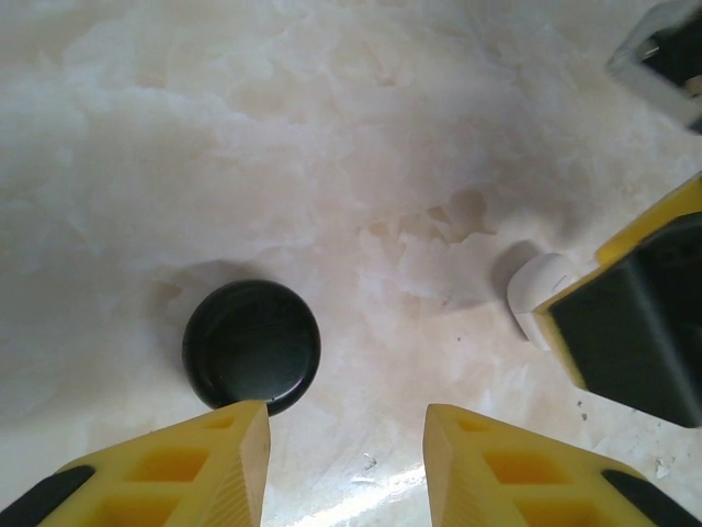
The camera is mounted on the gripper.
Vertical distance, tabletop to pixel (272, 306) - 0.018m
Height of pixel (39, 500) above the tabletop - 0.096m
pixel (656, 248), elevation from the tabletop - 0.096m
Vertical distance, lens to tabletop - 0.167m
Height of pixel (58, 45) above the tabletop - 0.000m
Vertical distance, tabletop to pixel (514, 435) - 0.111m
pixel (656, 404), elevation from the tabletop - 0.082m
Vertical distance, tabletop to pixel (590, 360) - 0.065m
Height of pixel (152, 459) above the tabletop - 0.089m
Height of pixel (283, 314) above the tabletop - 0.018m
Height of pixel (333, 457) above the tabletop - 0.000m
